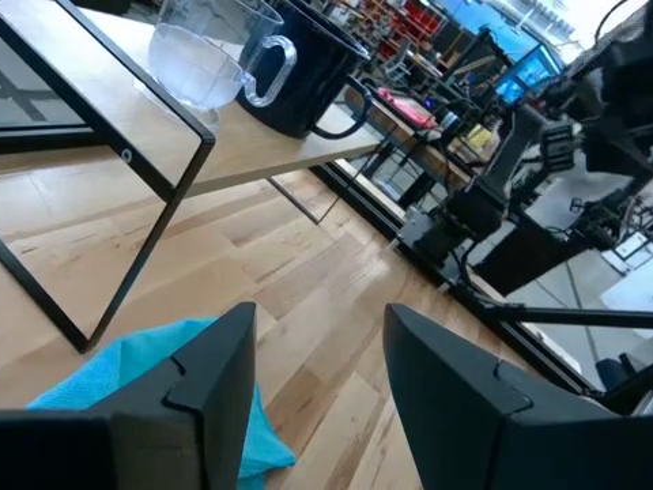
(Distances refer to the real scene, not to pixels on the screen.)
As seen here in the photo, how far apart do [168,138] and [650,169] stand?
48.7cm

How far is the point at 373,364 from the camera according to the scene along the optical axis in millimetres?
486

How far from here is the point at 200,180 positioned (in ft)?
0.821

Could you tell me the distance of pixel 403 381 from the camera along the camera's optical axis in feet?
0.305

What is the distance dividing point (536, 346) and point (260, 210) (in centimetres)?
51.6

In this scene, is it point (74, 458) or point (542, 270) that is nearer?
point (74, 458)

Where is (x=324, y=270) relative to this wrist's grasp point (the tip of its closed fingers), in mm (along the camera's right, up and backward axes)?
(-4, -13, -462)

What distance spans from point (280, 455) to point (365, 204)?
21.01 inches

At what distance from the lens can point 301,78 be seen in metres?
0.362

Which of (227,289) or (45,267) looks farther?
(227,289)

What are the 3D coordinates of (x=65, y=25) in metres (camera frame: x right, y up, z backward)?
(-0.178, 0.150, -0.285)

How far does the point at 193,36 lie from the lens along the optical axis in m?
0.265

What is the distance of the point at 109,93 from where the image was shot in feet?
0.848

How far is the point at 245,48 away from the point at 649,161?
18.18 inches

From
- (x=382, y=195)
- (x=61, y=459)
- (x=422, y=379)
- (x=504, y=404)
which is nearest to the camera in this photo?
(x=61, y=459)

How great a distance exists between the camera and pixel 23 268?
0.302m

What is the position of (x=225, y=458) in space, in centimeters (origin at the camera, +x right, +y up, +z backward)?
(-1.7, -3.5, -7.2)

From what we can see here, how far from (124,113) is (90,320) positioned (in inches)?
6.04

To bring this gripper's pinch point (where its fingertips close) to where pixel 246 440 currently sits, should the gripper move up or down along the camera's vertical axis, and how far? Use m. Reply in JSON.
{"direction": "down", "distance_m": 0.118}

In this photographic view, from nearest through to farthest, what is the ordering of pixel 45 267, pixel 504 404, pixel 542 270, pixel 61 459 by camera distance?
pixel 61 459 → pixel 504 404 → pixel 45 267 → pixel 542 270

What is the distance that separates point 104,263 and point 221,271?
0.391ft

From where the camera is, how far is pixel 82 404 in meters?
0.225

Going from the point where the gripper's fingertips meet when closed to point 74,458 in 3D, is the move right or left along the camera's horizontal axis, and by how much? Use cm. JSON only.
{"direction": "left", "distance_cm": 2.0}

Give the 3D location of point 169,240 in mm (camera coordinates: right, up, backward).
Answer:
(-156, 5, -425)

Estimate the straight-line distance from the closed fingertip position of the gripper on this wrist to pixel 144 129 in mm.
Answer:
199

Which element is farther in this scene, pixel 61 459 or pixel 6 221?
pixel 6 221

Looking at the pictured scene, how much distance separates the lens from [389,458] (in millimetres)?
394
